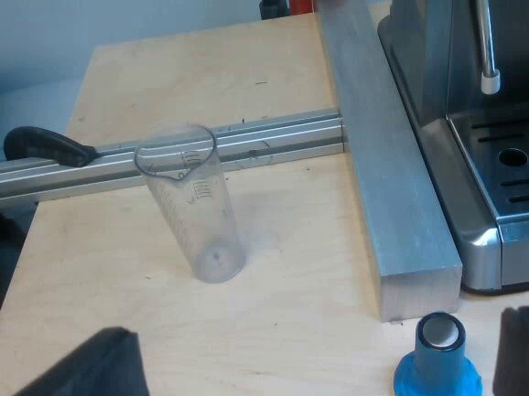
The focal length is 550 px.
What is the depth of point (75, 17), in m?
1.159
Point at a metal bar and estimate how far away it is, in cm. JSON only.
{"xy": [393, 184], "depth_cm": 38.3}
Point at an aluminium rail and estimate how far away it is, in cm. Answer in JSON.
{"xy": [275, 141], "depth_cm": 48.9}
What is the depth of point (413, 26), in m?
0.421
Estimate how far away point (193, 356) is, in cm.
37.1
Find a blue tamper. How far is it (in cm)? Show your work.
Location: (438, 377)
Endpoints: (394, 387), (471, 361)
Size in the image = sqrt((471 - 394)**2 + (387 - 361)**2) = 81 px
Actual size ~ 4.7 cm
Distance = focal length * actual size / size in the image = 550 * 4.7 / 81 = 31.9 cm
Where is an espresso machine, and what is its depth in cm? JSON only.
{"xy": [522, 184], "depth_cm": 36.5}
